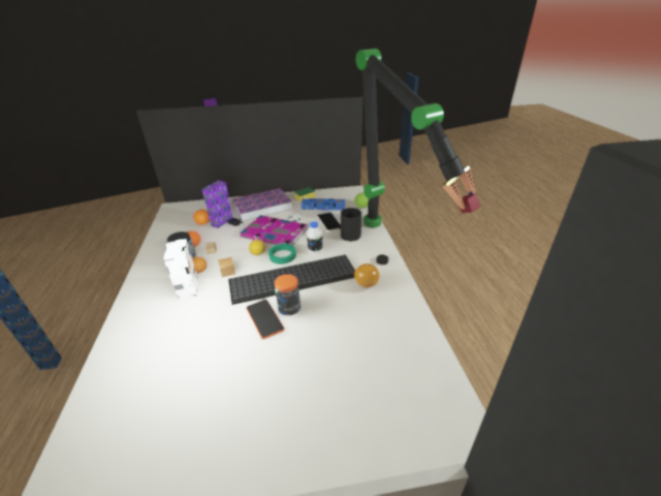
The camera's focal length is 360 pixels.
how far the bottle at pixel 314,239 from the box at pixel 181,269 -> around 46.7 cm
If I'm looking through this camera, how far away is point 352,222? -> around 139.1 cm
How much more depth does the bottle at pixel 314,239 have than the phone at pixel 264,319? -> around 24.3 cm
